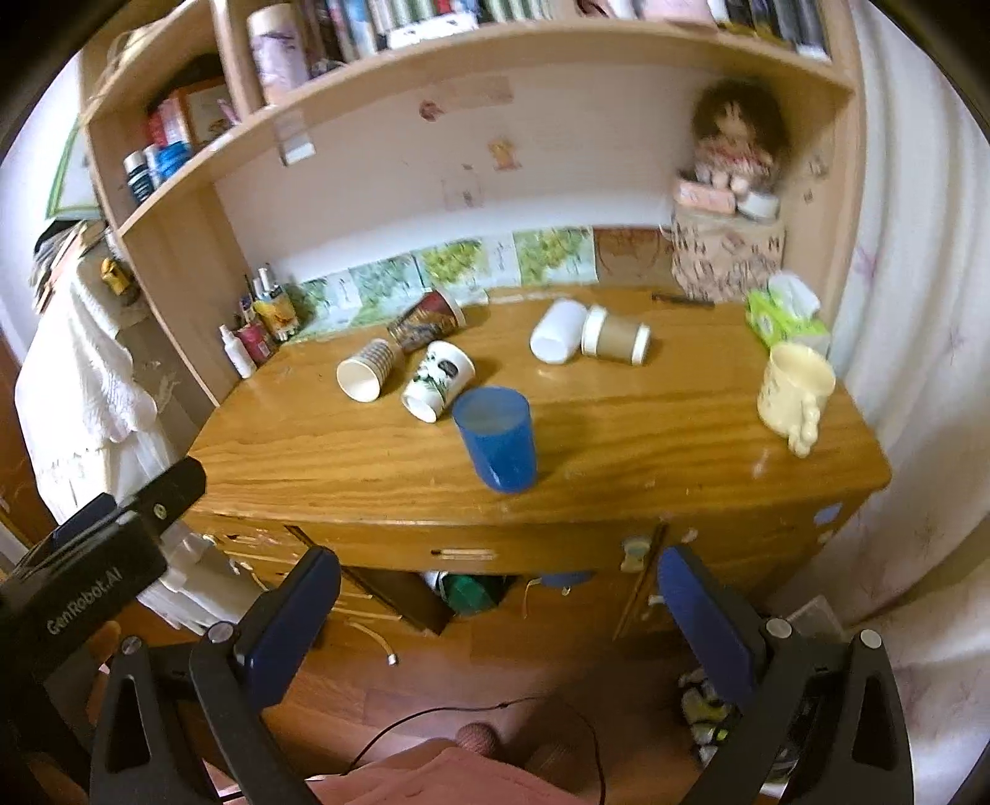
the printed cup near (362, 376) to the cream mug near (785, 376) straight line: 542 mm.
farther object (the white cup near (555, 339) | the cream mug): The white cup.
the white cup near (555, 339) aperture needed: 63 mm.
